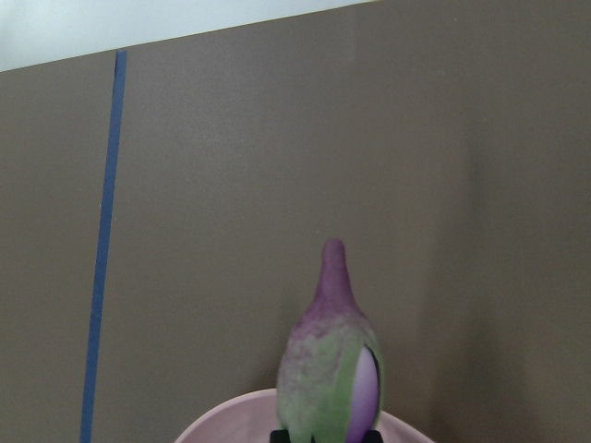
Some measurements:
Pixel column 3, row 317 is further than pixel column 476, row 178 by how much?
12.7 cm.
Which is closer: pixel column 366, row 90, pixel column 29, row 351?
Pixel column 366, row 90.
If you stretched a string from pixel column 366, row 90 straight to pixel column 3, row 317, how long would it be?
32.2 cm.
Compare the depth of pixel column 545, row 306 and pixel column 40, row 360; which is closer to the camera?
Pixel column 545, row 306.
Any idea how far pixel column 29, row 351 is from pixel column 545, row 306?
34.2 cm.
What's the camera depth reading for pixel column 191, row 70?
28.5 cm.
